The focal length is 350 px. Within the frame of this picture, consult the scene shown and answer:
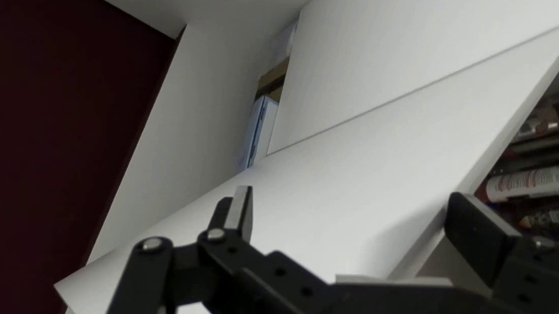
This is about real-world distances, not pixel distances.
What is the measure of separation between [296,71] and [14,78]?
98.9 centimetres

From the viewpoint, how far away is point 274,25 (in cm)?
139.5

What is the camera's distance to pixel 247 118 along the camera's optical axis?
154.8 centimetres

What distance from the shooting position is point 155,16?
4.792 feet

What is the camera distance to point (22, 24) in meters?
1.241

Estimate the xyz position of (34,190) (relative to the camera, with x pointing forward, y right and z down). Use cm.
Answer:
(115.3, -83.0, 11.6)

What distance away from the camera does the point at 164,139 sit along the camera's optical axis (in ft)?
4.297

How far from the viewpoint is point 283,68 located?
3.890ft

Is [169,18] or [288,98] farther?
[169,18]

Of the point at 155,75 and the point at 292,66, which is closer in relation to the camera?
the point at 292,66

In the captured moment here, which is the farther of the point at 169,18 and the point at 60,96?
the point at 169,18

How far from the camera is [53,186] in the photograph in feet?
3.896

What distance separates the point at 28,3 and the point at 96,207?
0.811m

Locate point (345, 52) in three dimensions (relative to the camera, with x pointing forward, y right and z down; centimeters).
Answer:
(88.0, 16.7, -26.4)

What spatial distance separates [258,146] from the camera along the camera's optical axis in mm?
1031

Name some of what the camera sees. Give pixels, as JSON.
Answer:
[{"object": "door", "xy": [343, 198]}]

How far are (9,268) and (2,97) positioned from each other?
1.876 feet

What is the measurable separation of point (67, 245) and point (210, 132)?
650 millimetres
